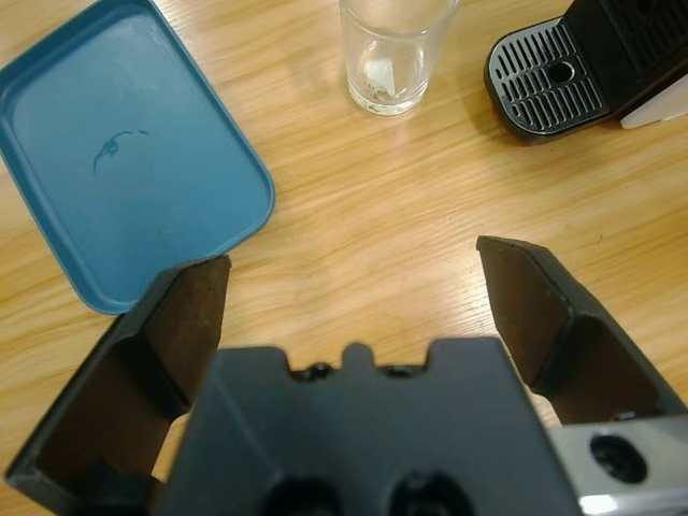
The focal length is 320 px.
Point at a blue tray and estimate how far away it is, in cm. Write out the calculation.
Pixel: (140, 180)
Edge pixels: (32, 213), (213, 92)
Span in pixels = sqrt((213 - 32)^2 + (213 - 92)^2) = 218 px
Real span: about 17.2 cm
Distance = focal length * real span / span in pixels = 320 * 17.2 / 218 = 25.2 cm
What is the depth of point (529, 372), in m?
0.087
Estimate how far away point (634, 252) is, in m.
0.248
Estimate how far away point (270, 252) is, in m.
0.250
